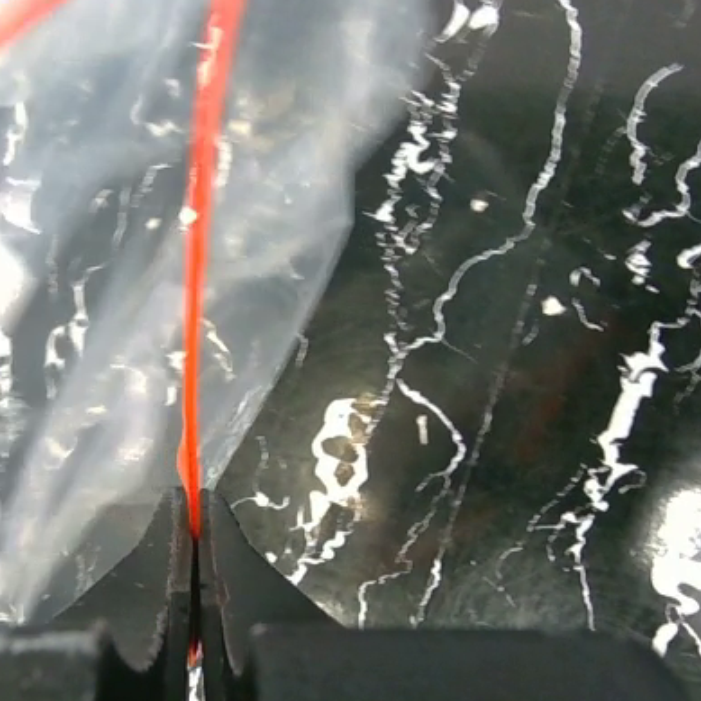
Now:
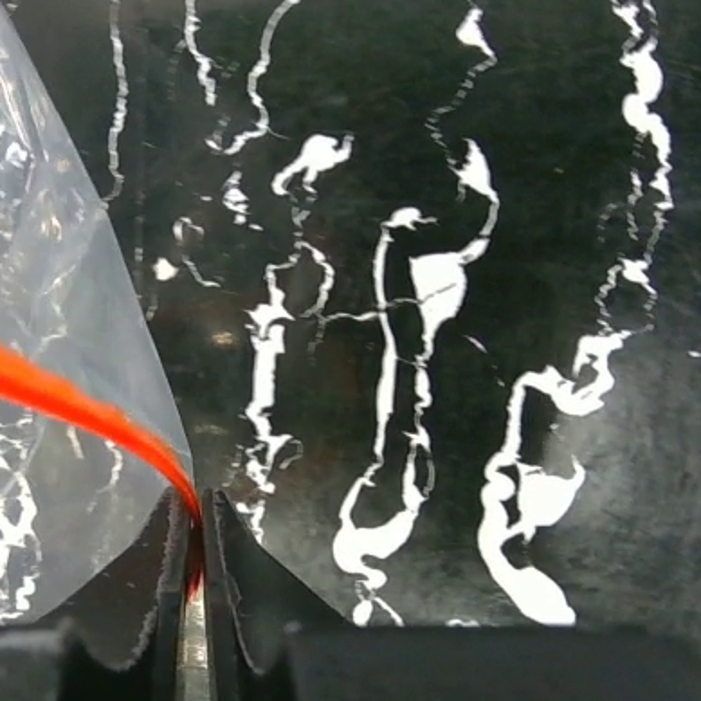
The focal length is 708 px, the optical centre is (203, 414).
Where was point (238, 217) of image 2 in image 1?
[637, 277]
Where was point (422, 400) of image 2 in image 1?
out of view
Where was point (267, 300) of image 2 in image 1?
[646, 350]
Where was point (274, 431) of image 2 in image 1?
[621, 459]
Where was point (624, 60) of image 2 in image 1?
out of view
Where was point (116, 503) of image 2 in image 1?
[447, 488]
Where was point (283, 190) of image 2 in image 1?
[688, 264]
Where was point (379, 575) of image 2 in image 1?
[692, 604]
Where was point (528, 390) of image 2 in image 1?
out of view
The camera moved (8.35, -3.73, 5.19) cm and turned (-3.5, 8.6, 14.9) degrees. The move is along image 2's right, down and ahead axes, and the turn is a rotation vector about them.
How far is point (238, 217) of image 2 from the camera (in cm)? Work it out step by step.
Match in image 1: (637, 277)
Lens distortion: small
Corrected for the turn = (637, 277) rotated by (3.5, -8.6, -14.9) degrees = (458, 155)
Shift in x = 458 − 238 = 220 px
Pixels from centre = 458 − 203 = 255 px
Depth = (focal length × move right − pixels from centre × move ahead) ÷ shift = (708 × 8.35 − 255 × 5.19) ÷ 220 = (5911.8 − 1323.45) ÷ 220 = 4588.35 ÷ 220 = 20.9 cm
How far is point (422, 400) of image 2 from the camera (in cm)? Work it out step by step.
Match in image 1: out of view, so can't triangulate
Depth by eye ≈ 19.2 cm
